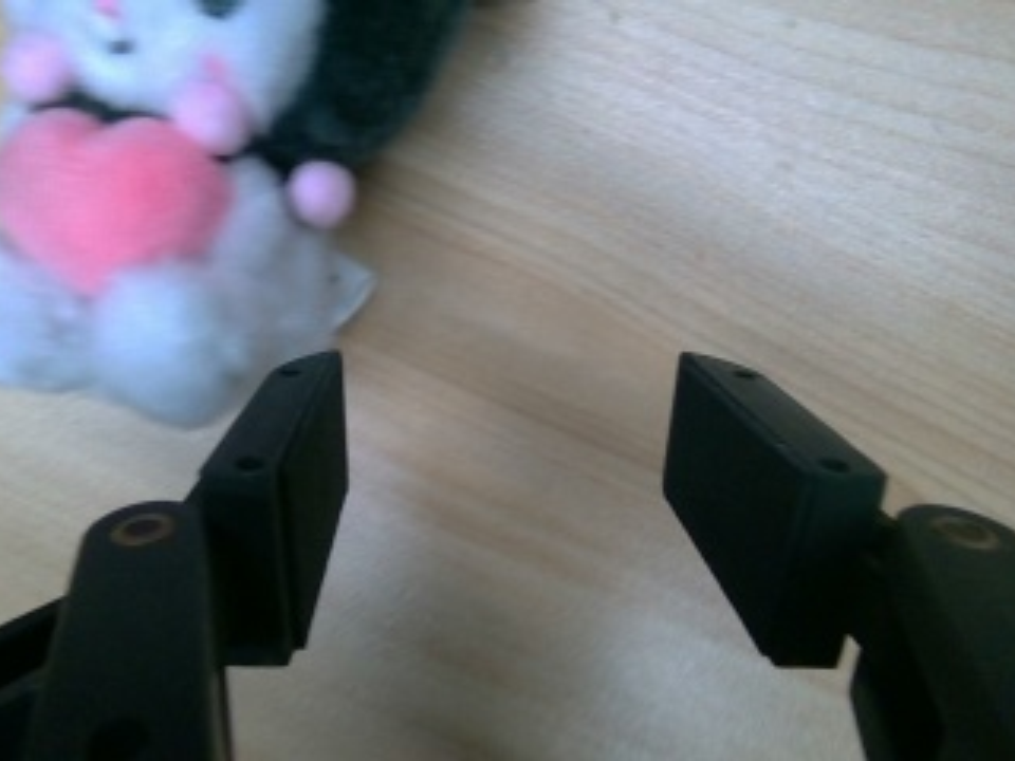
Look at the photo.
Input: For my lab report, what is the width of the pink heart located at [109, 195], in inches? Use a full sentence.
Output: Side to side, the width of the pink heart located at [109, 195] is about 1.2 inches.
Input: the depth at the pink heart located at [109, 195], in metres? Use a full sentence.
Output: The pink heart located at [109, 195] lies at roughly 0.091 metres from the camera.
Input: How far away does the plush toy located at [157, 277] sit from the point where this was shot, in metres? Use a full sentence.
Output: The z-distance from the camera to the plush toy located at [157, 277] is 0.093 metres.
